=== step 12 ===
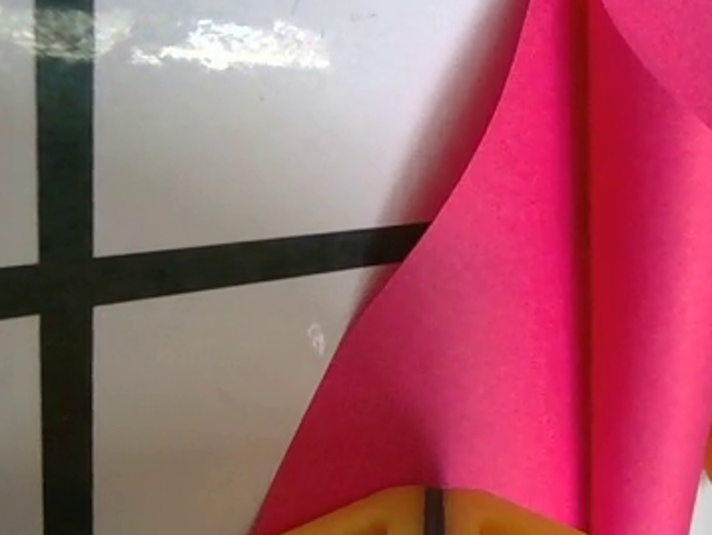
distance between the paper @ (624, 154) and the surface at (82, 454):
2.4 in.
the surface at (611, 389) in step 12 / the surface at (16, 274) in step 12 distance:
2.7 in.
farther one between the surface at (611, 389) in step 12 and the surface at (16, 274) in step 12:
The surface at (611, 389) in step 12.
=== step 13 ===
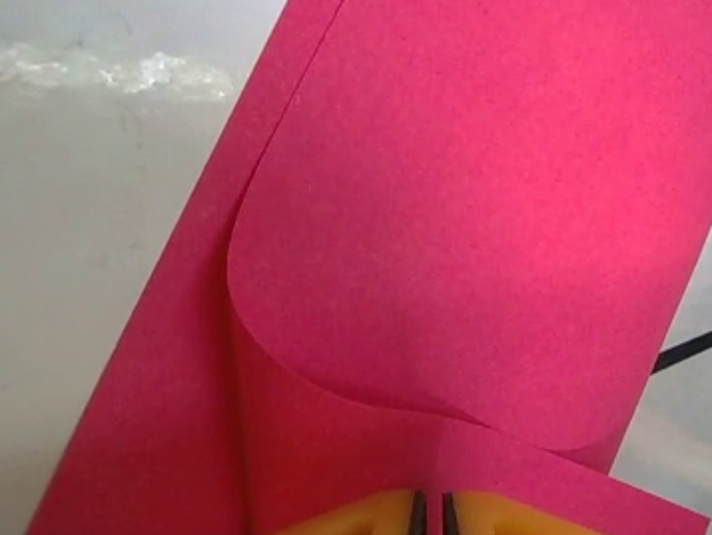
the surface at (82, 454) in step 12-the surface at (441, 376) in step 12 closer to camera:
The surface at (82, 454) in step 12.
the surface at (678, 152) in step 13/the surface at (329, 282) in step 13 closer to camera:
The surface at (329, 282) in step 13.
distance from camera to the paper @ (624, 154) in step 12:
3.2 in.
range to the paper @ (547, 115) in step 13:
3.7 in.
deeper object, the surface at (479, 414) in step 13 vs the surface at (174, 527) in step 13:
The surface at (479, 414) in step 13.
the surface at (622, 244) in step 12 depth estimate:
3.4 in.
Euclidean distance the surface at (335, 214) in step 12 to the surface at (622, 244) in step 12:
1.3 in.
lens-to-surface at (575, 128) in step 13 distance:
3.9 in.
